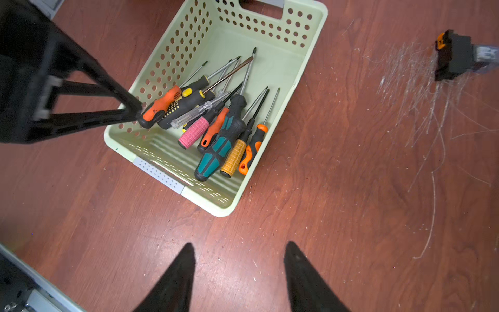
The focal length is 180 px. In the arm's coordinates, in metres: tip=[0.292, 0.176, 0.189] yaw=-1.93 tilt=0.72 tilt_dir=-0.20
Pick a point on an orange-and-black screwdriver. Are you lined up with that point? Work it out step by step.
Orange-and-black screwdriver: at (159, 106)
Going straight down, the gripper lands at: (259, 220)
Gap right in the image ≈ -0.156 m
Gap up in the image ≈ 0.163 m
Image right, in the arm's axes = (cos(yaw), sin(yaw)) = (cos(-1.93), sin(-1.93)) = (-0.352, -0.936)
Image up, in the arm's axes = (-sin(yaw), cos(yaw)) = (0.936, -0.352)
Move = gap right · image right + gap up · image up = -0.156 · (-0.352, -0.936) + 0.163 · (0.936, -0.352) = (0.207, 0.089) m
Goal = tip + move = (0.292, 0.176) + (0.207, 0.089) = (0.499, 0.265) m
Length of the move = √(0.207² + 0.089²) = 0.225 m
Lined up (within 0.02 m)? 0.225 ≥ 0.02, so no
